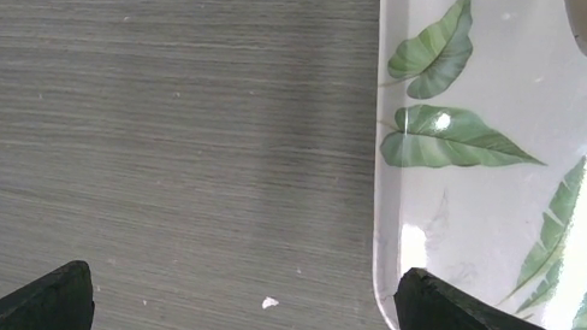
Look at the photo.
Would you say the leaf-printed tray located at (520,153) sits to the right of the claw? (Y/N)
Y

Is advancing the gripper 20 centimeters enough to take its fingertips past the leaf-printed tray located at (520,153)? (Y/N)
Y

